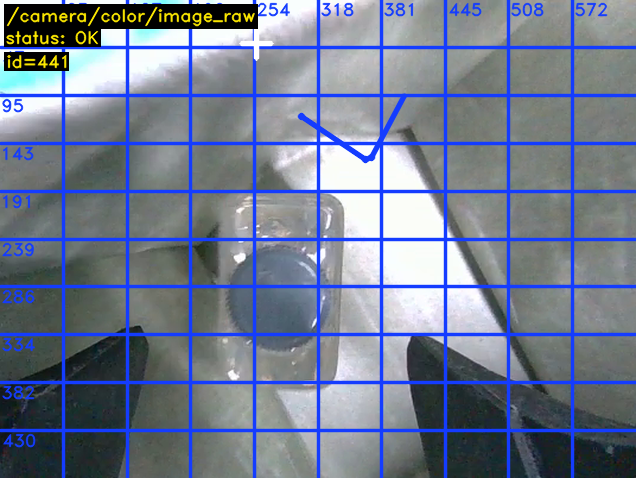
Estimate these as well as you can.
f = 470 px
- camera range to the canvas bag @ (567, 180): 200 mm
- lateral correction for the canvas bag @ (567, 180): Right: 126 mm
